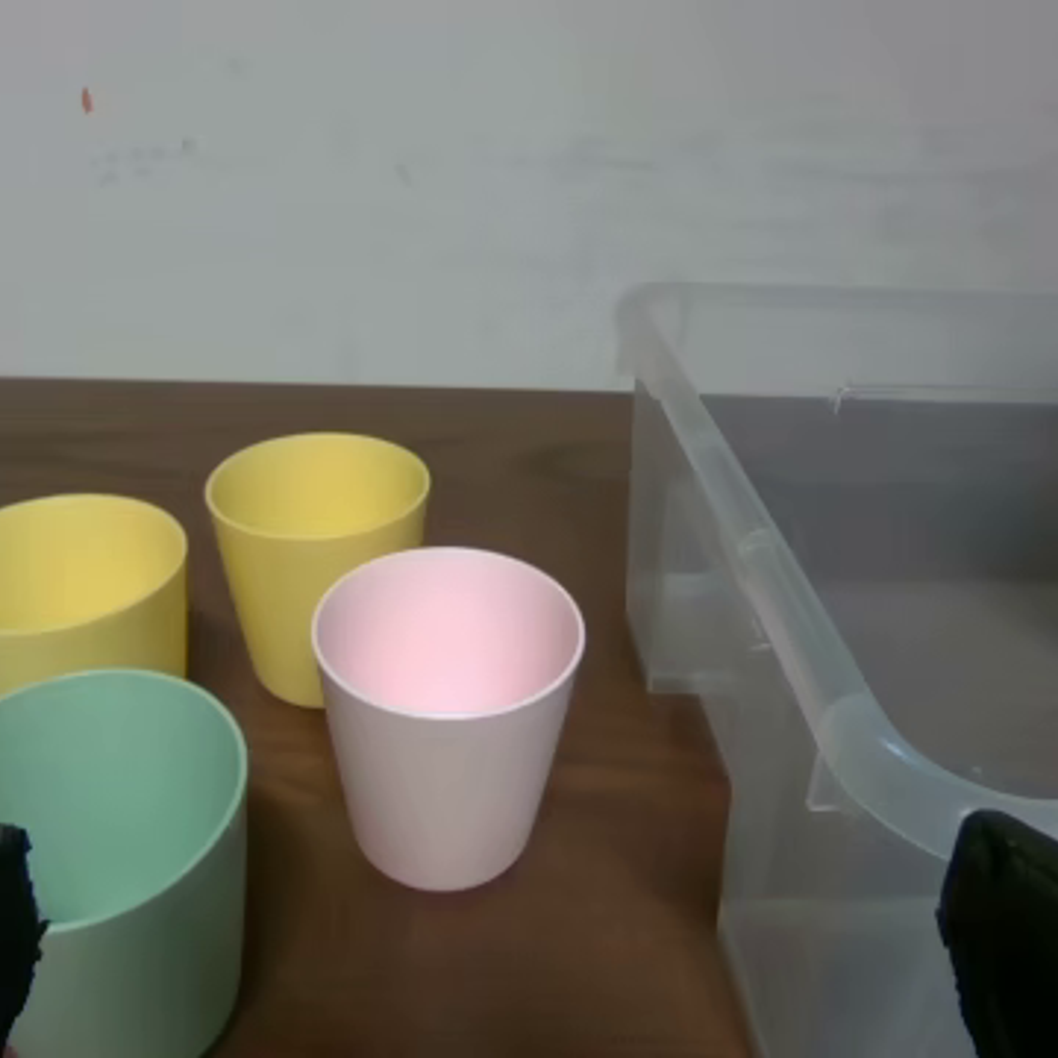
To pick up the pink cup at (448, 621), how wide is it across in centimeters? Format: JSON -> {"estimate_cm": 6.5}
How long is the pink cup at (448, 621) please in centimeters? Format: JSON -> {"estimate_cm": 10.0}
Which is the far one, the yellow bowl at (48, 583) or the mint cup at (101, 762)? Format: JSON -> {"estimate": "yellow bowl"}
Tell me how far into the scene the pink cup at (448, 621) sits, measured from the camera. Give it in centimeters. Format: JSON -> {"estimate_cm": 30.4}
